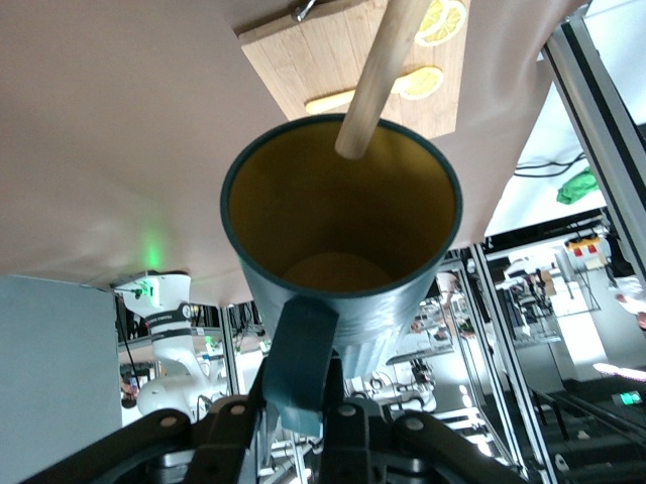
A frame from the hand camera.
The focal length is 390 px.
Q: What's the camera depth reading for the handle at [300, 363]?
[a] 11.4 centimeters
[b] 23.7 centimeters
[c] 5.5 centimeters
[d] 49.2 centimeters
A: [a]
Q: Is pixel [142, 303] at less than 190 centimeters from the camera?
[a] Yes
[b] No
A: [a]
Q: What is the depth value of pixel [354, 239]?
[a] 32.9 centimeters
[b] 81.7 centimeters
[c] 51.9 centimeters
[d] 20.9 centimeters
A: [d]
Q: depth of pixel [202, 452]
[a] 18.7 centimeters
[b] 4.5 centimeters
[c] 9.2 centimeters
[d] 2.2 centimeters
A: [c]
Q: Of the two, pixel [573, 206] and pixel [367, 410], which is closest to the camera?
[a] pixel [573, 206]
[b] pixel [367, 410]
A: [b]
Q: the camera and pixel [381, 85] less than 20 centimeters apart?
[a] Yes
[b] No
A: [a]
